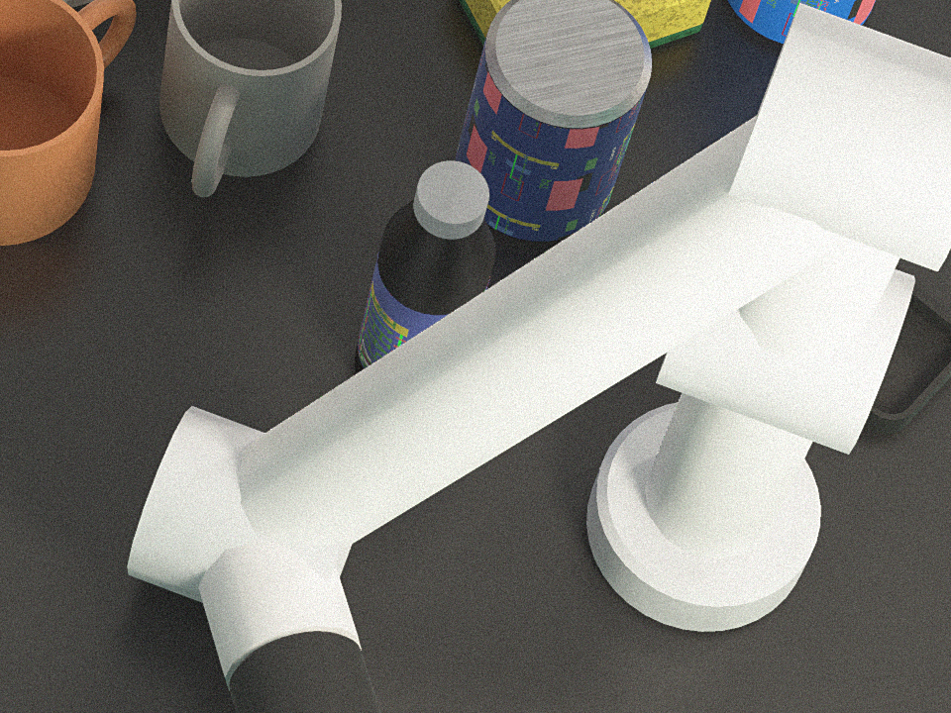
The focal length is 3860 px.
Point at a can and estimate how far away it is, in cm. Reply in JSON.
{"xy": [554, 113], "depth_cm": 167.2}
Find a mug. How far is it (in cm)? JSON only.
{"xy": [48, 105], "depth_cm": 176.2}
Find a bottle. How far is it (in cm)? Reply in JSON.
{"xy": [428, 259], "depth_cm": 161.1}
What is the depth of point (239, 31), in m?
1.79
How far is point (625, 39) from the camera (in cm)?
169.4
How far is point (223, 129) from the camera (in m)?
1.69
